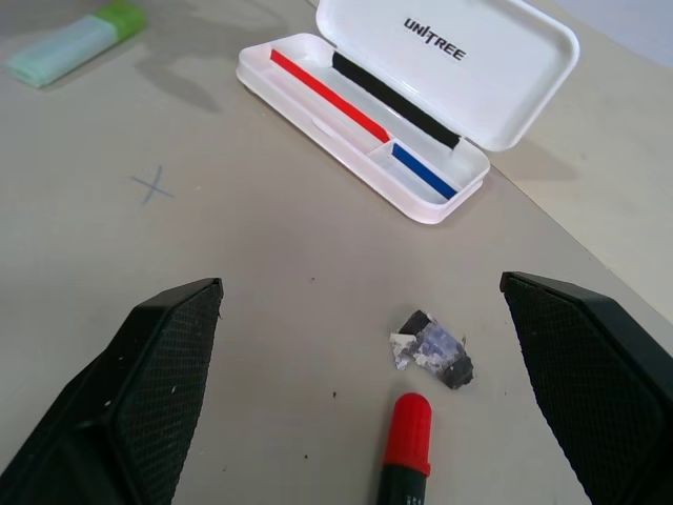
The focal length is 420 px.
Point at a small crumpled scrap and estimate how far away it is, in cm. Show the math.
Location: (434, 351)
Edges: (399, 329), (464, 385)
Apparent size = √((464 - 399)² + (385 - 329)²) = 86 px
Real size ≈ 4.1 cm
Depth = focal length · real size / apparent size = 420 · 4.1 / 86 = 20.0 cm
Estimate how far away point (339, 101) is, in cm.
31.3
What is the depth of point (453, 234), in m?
0.275
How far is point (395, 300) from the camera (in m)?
0.234
